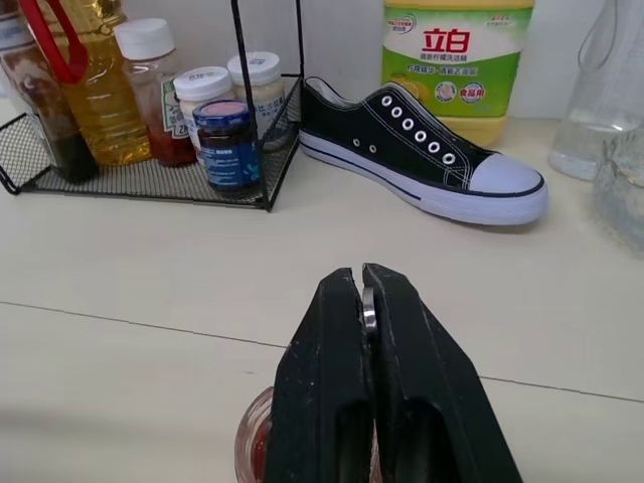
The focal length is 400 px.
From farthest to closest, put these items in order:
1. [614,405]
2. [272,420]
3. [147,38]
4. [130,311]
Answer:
[147,38], [130,311], [614,405], [272,420]

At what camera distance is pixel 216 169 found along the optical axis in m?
0.382

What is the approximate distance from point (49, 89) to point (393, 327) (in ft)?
1.467

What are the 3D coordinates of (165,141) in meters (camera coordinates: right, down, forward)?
(-0.164, -0.110, 0.431)

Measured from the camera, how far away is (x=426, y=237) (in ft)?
1.152

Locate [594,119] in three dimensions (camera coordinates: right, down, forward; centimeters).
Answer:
(27.3, -12.1, 38.6)

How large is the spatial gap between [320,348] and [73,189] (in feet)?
1.516

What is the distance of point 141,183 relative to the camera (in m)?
0.438

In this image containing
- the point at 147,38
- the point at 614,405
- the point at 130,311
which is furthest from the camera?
the point at 147,38

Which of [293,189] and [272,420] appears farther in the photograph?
[293,189]

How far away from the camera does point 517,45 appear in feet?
1.258

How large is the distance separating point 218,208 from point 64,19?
8.97 inches

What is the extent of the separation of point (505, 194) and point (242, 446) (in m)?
0.282

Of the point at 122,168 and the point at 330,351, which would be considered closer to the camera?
the point at 330,351

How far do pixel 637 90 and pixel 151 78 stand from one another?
0.459 meters

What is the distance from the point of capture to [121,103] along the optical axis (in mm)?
423

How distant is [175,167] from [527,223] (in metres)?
0.376

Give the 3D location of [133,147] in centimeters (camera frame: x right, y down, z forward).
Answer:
(-21.1, -11.0, 45.5)

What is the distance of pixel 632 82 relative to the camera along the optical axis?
353 mm

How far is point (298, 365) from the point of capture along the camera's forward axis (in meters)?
0.069

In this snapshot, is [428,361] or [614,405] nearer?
[428,361]

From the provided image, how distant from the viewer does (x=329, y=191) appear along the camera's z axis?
1.348ft

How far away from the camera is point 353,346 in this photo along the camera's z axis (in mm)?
68
